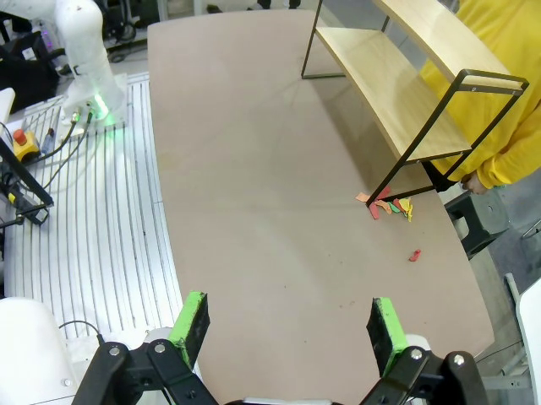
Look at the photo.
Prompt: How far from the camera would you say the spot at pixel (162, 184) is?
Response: approx. 64 cm

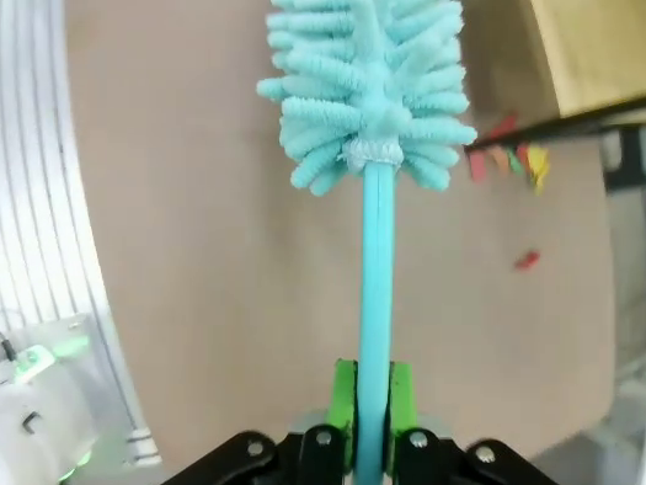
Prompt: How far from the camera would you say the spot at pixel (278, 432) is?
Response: approx. 43 cm

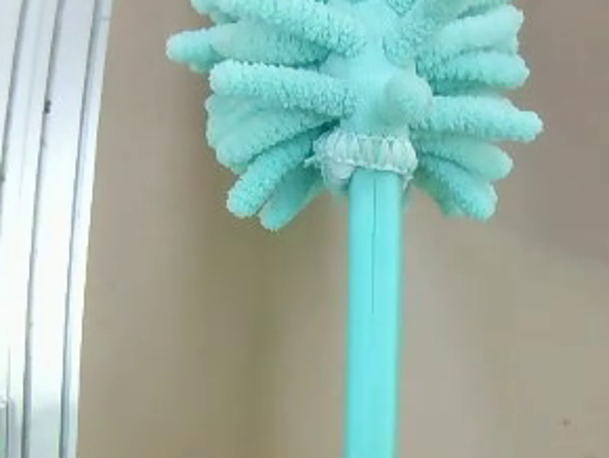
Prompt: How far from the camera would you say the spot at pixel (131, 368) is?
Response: approx. 41 cm

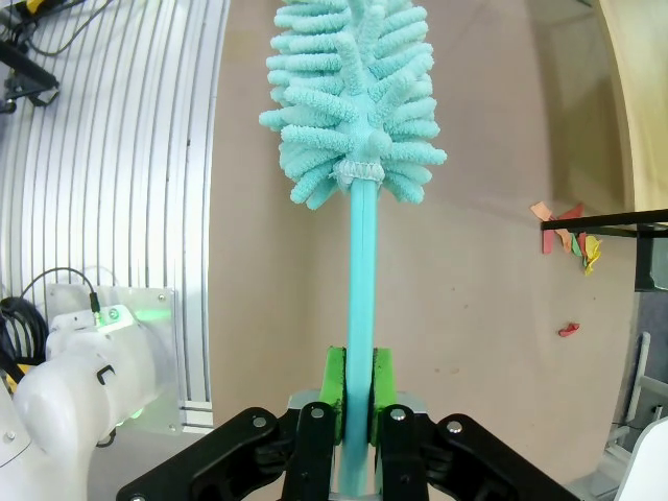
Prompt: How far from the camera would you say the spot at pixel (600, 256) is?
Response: approx. 38 cm

